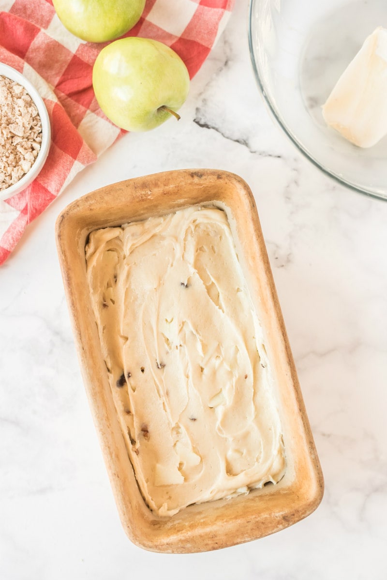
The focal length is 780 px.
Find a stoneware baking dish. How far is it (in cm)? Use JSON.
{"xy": [94, 369], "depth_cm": 53.3}
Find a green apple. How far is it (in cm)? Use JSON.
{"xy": [139, 83], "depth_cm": 55.5}
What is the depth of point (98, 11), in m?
0.56
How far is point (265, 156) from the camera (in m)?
0.61
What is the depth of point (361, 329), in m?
0.61
